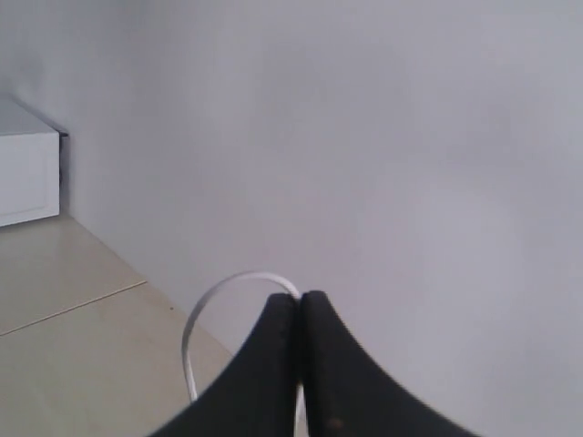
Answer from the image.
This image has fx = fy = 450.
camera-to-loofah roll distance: Not in this picture.
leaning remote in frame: False.
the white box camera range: 113 cm.
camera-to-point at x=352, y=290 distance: 64 cm.
